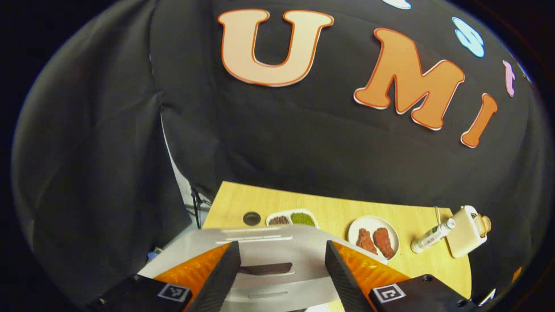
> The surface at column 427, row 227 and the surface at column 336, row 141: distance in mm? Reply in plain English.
Straight line: 570 millimeters.
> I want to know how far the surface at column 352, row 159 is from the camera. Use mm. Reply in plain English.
That's 612 millimeters.
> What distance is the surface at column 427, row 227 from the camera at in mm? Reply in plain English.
Close to 499 millimeters.
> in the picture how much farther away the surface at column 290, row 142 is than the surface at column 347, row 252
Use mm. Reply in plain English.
516 millimeters behind.
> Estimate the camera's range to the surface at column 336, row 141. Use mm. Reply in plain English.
583 millimeters, roughly.
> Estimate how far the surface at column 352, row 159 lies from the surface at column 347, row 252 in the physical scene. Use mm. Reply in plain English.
My estimate is 549 millimeters.
